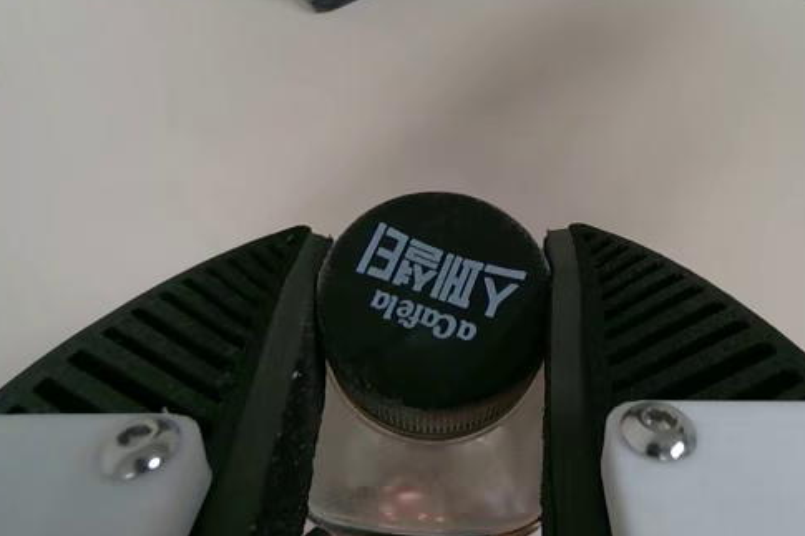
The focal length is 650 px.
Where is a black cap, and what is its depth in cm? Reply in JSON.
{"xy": [435, 284], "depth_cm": 10.7}
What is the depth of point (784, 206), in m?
0.35
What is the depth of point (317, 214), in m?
0.32
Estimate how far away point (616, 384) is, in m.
0.08
